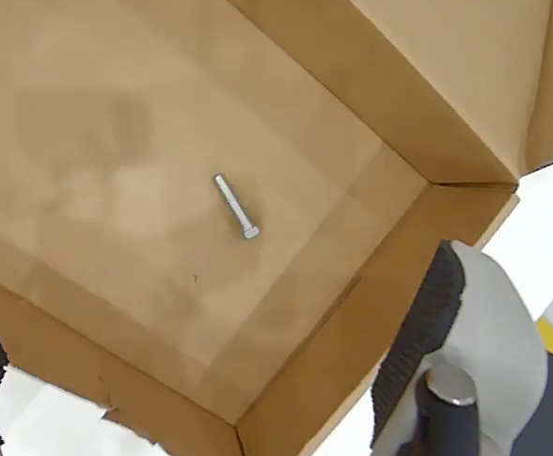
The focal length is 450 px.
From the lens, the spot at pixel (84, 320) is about 25 cm away.
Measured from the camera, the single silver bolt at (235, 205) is 26 cm away.
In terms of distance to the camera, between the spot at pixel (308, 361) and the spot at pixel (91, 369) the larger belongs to the spot at pixel (308, 361).
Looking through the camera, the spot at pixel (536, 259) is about 33 cm away.
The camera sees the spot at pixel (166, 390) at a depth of 27 cm.
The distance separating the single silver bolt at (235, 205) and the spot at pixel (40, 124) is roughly 11 cm.
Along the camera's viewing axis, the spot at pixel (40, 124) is 23 cm out.
